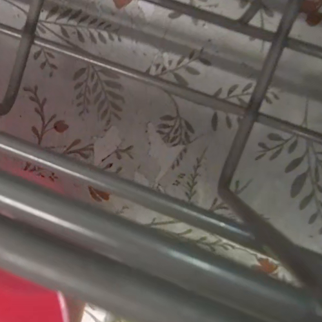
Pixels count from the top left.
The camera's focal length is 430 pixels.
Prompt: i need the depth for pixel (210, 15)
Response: Roughly 7.8 inches

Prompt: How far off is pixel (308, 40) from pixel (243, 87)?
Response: Roughly 1.2 inches

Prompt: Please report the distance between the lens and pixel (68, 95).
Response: Roughly 7.8 inches

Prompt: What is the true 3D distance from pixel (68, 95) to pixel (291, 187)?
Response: Roughly 4.2 inches

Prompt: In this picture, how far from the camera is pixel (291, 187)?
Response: Roughly 8.1 inches

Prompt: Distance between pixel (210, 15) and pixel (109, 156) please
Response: Roughly 2.8 inches

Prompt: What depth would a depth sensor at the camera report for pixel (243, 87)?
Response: Roughly 7.9 inches

